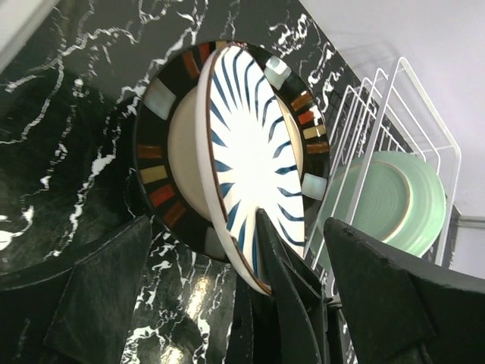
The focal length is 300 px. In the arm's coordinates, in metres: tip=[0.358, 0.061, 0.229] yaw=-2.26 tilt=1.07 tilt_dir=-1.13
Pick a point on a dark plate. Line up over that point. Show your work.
Dark plate: pixel (163, 144)
Going straight down, the gripper lands at: (224, 221)
Gap right in the picture ≈ 0.010 m (as if seen from straight overhead; perspective puts the point's pixel left of the landing spot)
Gap up in the picture ≈ 0.060 m
Picture right, in the arm's axes = (cos(yaw), sin(yaw)) = (cos(-2.26), sin(-2.26)) = (-0.636, -0.772)
Picture up, in the arm's axes = (-sin(yaw), cos(yaw)) = (0.772, -0.636)
Move = gap right × picture right + gap up × picture up = 0.010 × (-0.636, -0.772) + 0.060 × (0.772, -0.636) = (0.040, -0.046) m
Target = tip + move = (0.358, 0.061) + (0.040, -0.046) = (0.398, 0.015) m
Distance to move = √(0.040² + (-0.046)²) = 0.061 m
Lined up before the move (within 0.02 m)? 0.061 ≥ 0.02, so no
